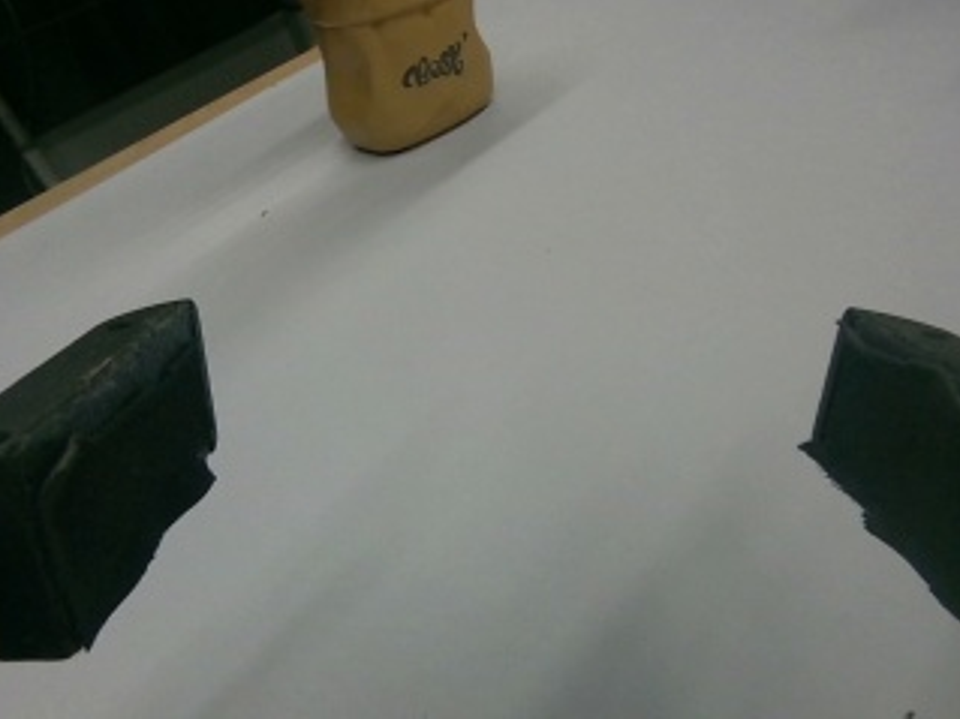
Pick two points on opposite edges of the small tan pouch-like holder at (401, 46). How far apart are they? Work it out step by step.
True span ≈ 7.7 cm
Edge pixels: (326, 80), (483, 41)
Span in pixels = √((483 − 326)² + (80 − 41)²) = 162 px
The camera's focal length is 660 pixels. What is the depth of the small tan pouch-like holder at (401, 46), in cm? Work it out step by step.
Distance = focal length × true span / span in pixels = 660 × 7.7 / 162 = 31.4 cm
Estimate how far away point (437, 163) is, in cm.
30.2
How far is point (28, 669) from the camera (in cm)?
15.8
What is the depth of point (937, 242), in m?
0.20
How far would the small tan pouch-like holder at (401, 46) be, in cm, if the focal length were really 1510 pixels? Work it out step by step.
Distance = focal length × true span / span in pixels = 1510 × 7.7 / 162 = 71.8 cm
